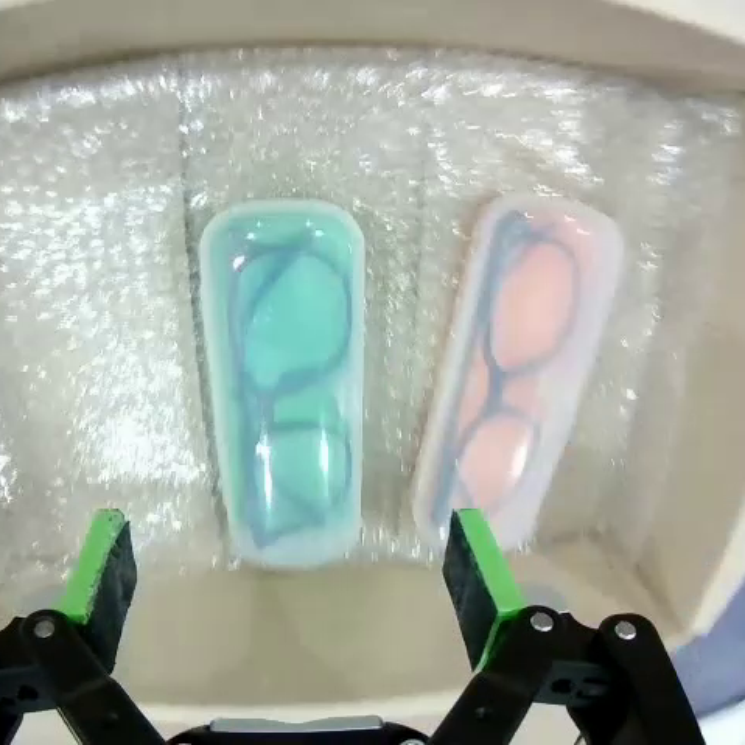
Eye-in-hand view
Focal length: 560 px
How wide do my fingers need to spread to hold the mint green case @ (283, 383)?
It measures about 63 mm.
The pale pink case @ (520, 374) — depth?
The camera is 223 mm from the pale pink case @ (520, 374).
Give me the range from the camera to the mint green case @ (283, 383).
220 mm from the camera.
